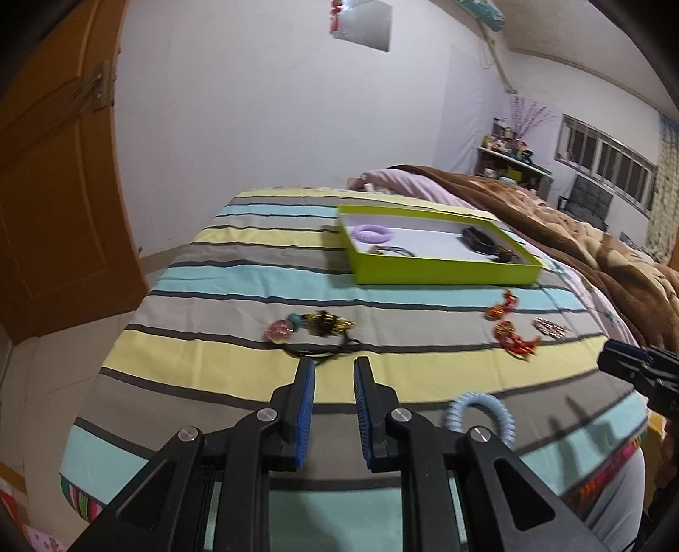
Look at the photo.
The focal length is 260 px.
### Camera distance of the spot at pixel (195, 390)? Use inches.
That's 5.9 inches.

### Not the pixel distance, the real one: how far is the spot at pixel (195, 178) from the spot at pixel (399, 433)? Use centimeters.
~132.5 centimeters

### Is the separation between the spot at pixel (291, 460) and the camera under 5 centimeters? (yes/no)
No.

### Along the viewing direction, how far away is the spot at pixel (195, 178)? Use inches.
40.2 inches, roughly.

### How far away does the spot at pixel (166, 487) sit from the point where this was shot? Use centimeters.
4.6 centimeters or so.

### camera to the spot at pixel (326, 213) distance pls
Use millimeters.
The spot at pixel (326, 213) sits about 410 millimeters away.

